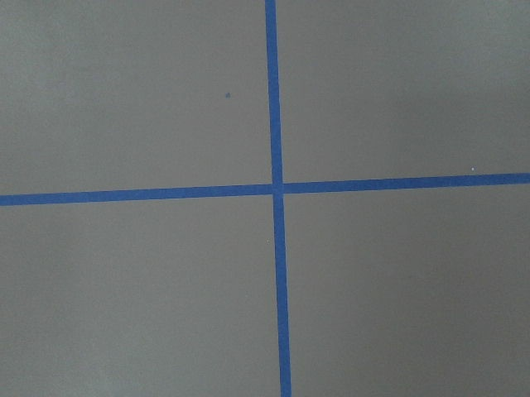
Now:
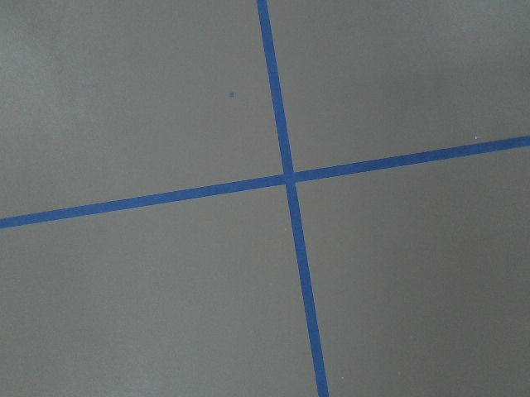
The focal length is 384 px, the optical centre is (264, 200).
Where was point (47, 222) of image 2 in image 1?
[23, 205]
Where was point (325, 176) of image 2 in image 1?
[314, 191]
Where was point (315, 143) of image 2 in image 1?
[308, 156]
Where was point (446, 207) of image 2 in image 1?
[434, 236]
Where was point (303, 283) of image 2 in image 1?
[279, 297]
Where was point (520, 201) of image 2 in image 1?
[509, 239]
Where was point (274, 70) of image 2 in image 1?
[274, 75]
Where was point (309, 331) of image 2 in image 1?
[279, 346]
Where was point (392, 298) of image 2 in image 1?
[368, 322]
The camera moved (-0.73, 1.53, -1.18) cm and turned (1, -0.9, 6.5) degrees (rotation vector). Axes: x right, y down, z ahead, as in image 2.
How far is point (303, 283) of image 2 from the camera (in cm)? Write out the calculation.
Match in image 1: (279, 297)
Lens distortion: small
Corrected for the turn = (279, 297) rotated by (-1, 0.9, -6.5) degrees = (296, 302)
Shift in y = 302 - 283 = 19 px
Pixels from centre = 302 - 200 = 102 px
Depth = (focal length × move down - pixels from centre × move ahead) / shift = (384 × 1.53 - 102 × (-1.18)) / 19 = (587.52 - (-120.36)) / 19 = 707.88 / 19 = 37.3 cm
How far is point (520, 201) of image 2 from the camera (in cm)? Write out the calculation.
Match in image 1: (509, 239)
Lens distortion: small
Corrected for the turn = (509, 239) rotated by (-1, 0.9, -6.5) degrees = (521, 218)
Shift in y = 218 - 201 = 17 px
Pixels from centre = 218 - 200 = 18 px
Depth = (focal length × move down - pixels from centre × move ahead) / shift = (384 × 1.53 - 18 × (-1.18)) / 17 = (587.52 - (-21.24)) / 17 = 608.76 / 17 = 35.8 cm
